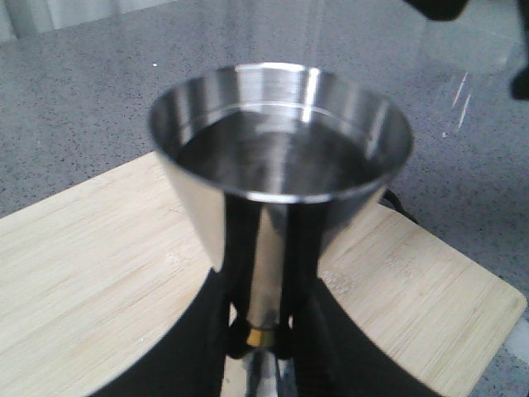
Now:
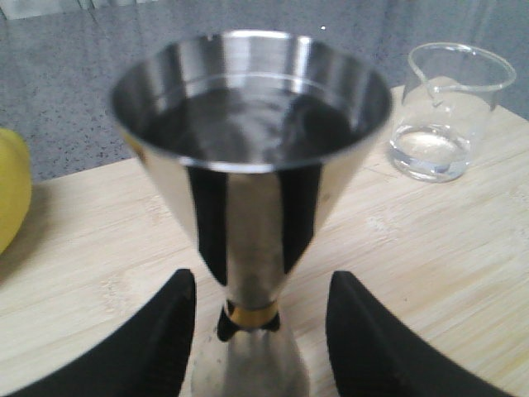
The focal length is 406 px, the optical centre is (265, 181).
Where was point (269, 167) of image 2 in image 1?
moved
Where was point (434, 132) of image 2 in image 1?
hidden
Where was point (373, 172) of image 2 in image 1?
[176, 212]
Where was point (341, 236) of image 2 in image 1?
[145, 273]
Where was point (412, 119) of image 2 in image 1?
hidden
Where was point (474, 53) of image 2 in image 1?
hidden
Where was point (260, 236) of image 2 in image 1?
moved
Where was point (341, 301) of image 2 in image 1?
on the gripper
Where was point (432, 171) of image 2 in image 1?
hidden
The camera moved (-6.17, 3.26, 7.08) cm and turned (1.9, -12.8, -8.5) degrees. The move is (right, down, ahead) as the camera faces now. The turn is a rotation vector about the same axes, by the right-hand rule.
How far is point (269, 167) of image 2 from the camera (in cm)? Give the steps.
Match in image 1: it moved, so can't triangulate
Estimated depth ≈ 5.3 cm
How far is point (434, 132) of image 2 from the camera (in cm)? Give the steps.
Match in image 1: hidden, so can't triangulate
Estimated depth ≈ 23.1 cm
